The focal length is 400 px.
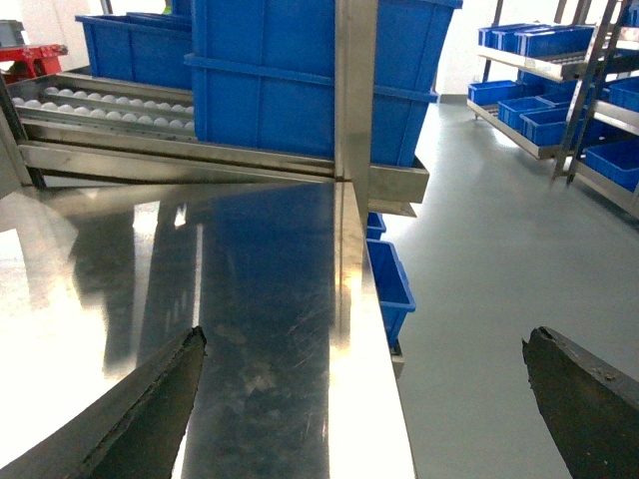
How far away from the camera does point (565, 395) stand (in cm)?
8.3

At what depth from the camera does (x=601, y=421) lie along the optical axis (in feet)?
0.24

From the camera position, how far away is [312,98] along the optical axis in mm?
771

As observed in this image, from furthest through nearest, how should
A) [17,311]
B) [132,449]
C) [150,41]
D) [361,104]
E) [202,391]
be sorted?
[150,41] > [361,104] > [17,311] > [202,391] > [132,449]

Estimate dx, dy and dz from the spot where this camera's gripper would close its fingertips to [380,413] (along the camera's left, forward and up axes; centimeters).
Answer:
(-3.6, 22.1, -11.1)

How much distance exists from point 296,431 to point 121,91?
1.15 m

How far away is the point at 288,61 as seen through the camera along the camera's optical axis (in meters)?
0.74

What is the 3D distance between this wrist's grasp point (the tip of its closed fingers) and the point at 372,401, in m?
0.26

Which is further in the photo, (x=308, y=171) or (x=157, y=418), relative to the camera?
(x=308, y=171)

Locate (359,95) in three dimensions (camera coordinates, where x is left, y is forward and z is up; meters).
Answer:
(-0.058, 0.678, 0.261)

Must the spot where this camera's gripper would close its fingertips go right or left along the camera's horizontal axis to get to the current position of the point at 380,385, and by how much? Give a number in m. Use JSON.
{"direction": "right", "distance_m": 0.039}

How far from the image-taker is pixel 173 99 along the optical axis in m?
1.15

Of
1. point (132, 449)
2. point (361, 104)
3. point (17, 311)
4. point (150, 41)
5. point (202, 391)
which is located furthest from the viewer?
point (150, 41)

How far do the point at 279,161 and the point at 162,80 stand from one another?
2.139ft

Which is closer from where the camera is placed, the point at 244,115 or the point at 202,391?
the point at 202,391

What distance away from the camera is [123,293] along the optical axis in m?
0.46

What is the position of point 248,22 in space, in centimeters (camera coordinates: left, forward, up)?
(13.9, 70.9, 40.4)

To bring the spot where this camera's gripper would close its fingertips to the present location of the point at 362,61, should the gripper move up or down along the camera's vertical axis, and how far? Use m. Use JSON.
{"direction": "up", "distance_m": 0.329}

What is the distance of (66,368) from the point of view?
0.36 meters

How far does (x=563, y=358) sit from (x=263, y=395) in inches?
11.48

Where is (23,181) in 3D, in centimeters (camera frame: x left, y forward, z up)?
(56.5, 74.3, 12.6)

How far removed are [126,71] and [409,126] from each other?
88.5 cm

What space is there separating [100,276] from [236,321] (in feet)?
0.65

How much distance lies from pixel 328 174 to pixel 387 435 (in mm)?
576

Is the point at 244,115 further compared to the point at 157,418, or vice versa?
the point at 244,115

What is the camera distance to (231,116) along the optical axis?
795 mm

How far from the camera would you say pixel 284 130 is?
80.7cm
